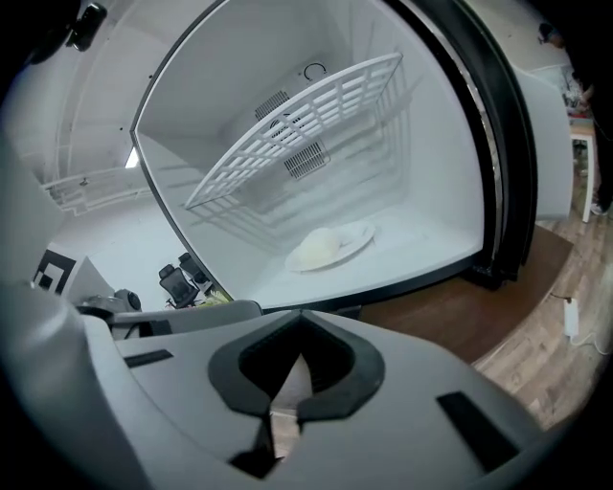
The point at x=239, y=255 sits 285 millimeters from the camera.
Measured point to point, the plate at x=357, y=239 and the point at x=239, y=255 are 231 millimeters apart.
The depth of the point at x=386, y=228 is 229 millimeters.
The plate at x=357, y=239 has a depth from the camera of 231 millimeters.
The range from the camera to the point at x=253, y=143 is 163 millimeters.
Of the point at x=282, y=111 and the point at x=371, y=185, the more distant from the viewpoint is the point at x=371, y=185.
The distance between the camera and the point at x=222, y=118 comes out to 256 millimeters.
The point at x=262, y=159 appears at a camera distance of 227 millimeters.
